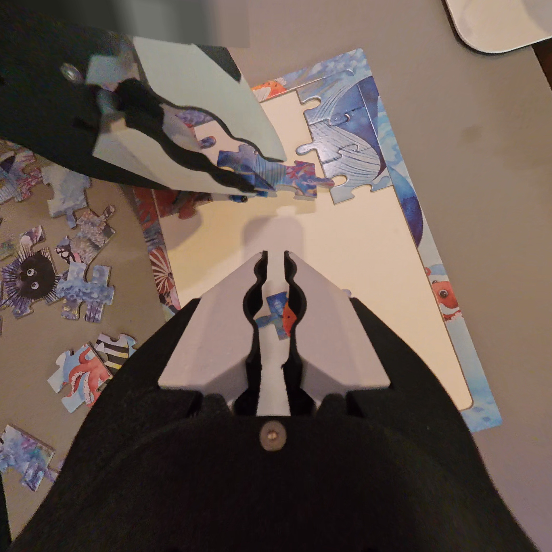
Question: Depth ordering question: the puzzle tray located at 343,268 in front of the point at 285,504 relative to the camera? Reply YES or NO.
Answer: NO

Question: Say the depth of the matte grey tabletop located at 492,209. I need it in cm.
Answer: It's 17.2 cm away.

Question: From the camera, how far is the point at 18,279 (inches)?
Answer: Maybe 8.0 in.

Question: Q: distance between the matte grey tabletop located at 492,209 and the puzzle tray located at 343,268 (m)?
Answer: Close to 0.118 m.

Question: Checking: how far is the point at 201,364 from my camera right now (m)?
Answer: Around 0.068 m.

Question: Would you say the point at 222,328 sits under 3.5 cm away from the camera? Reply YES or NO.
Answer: NO

